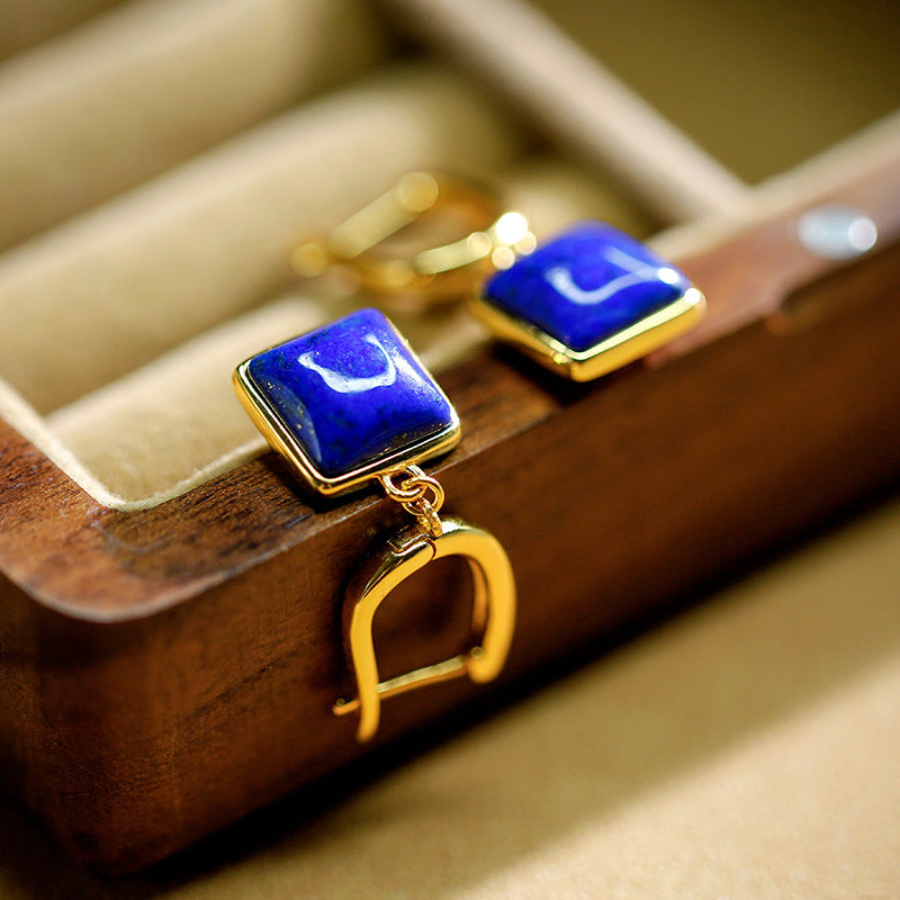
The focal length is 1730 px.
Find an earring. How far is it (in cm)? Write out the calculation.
Pixel: (383, 441)
Opposite edges: (318, 330), (453, 674)
Span in pixels = √((453 − 318)² + (674 − 330)²) = 370 px
True span ≈ 1.7 cm
Distance from the camera = focal length × true span / span in pixels = 1730 × 1.7 / 370 = 7.9 cm
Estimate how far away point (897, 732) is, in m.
0.095
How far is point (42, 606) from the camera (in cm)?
7.3
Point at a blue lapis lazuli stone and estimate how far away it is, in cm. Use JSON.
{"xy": [352, 393], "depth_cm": 7.8}
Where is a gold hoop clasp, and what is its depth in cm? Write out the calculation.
Pixel: (432, 260)
Opposite edges: (290, 258), (527, 228)
Span in pixels = √((527 − 290)² + (258 − 228)²) = 239 px
True span ≈ 1.5 cm
Distance from the camera = focal length × true span / span in pixels = 1730 × 1.5 / 239 = 10.9 cm
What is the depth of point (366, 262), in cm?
10.8
